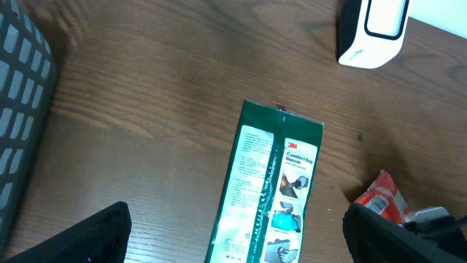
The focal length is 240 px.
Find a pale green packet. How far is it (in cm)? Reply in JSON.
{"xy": [266, 192], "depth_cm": 35.2}
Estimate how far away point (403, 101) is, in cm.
45.2
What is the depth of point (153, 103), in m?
0.346
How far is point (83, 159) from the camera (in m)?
0.315
